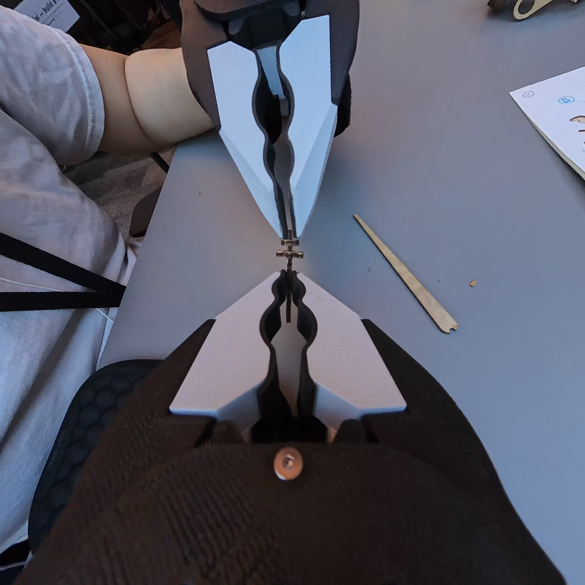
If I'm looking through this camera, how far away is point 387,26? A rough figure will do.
28 cm from the camera.
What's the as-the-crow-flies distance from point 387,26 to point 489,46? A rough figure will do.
Looks like 12 cm.
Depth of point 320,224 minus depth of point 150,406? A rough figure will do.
Approximately 13 cm.
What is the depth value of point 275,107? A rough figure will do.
I'd say 16 cm.
